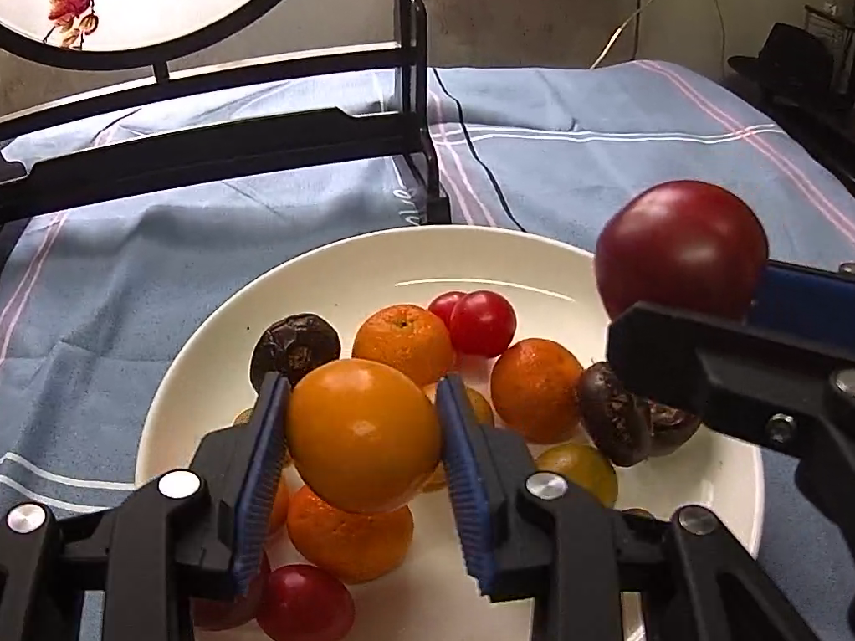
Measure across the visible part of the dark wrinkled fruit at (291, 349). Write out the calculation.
Physical size ≈ 3.9 cm
Edges: (249, 375), (330, 326)
Size in pixels = √((330 − 249)² + (375 − 326)²) = 95 px
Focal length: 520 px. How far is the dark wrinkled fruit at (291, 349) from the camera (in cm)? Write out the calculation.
Depth = focal length × physical size ÷ size in pixels = 520 × 3.9 ÷ 95 = 21.3 cm
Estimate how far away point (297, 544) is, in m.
0.15
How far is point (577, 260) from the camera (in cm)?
25.6
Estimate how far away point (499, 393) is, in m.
0.20
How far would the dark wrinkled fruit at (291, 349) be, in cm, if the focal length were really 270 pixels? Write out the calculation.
Depth = focal length × physical size ÷ size in pixels = 270 × 3.9 ÷ 95 = 11.1 cm
